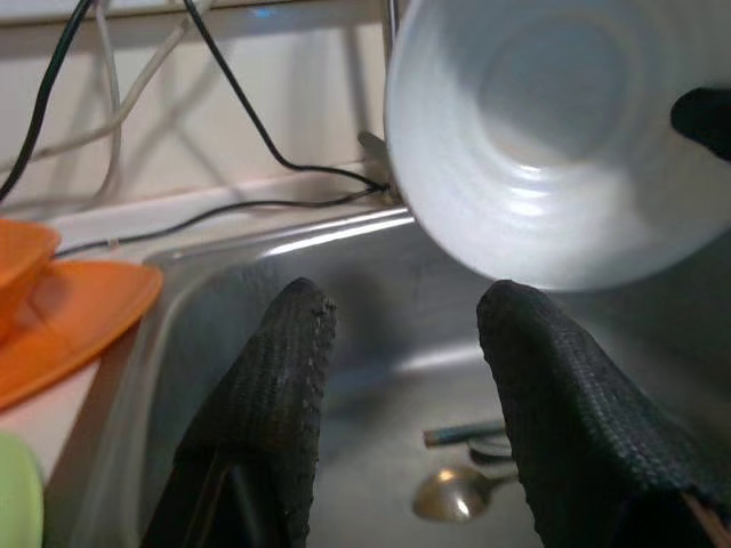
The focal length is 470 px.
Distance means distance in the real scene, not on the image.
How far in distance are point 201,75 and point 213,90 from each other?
0.053 ft

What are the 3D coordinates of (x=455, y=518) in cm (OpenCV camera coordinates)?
(6.8, 19.4, 36.1)

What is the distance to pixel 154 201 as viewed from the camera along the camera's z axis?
0.468 meters

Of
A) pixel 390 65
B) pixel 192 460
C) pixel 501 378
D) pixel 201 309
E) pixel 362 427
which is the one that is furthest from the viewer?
pixel 362 427

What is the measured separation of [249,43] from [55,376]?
0.340 m

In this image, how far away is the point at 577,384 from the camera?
64 mm

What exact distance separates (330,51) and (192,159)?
7.01 inches

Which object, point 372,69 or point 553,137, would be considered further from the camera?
point 372,69

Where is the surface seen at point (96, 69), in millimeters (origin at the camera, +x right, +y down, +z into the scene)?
(-242, -181, 404)

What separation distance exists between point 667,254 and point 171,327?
297 mm

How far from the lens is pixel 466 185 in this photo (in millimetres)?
230

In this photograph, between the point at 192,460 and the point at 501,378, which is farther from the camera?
the point at 501,378

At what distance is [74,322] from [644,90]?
0.365 metres

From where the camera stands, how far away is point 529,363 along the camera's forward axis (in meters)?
0.075

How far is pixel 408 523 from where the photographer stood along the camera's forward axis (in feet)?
1.183

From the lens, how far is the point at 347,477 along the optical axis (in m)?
0.401

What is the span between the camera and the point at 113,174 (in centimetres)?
44.8

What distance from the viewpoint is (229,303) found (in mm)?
378

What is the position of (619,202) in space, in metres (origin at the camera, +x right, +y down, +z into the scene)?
(0.128, -0.036, 0.233)

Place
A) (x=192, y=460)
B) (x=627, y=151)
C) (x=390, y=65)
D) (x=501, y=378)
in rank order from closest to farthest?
(x=192, y=460)
(x=501, y=378)
(x=390, y=65)
(x=627, y=151)

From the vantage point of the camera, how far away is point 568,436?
6.3cm

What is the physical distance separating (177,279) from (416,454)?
0.259m

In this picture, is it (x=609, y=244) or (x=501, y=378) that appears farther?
(x=609, y=244)
